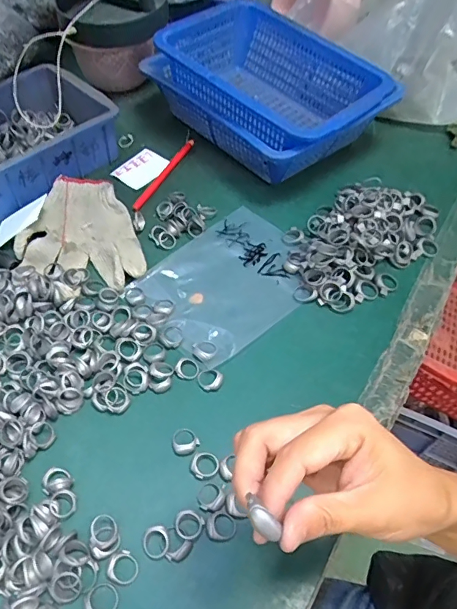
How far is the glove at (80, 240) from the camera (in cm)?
53.6
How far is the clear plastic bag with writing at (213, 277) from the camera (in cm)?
50.1
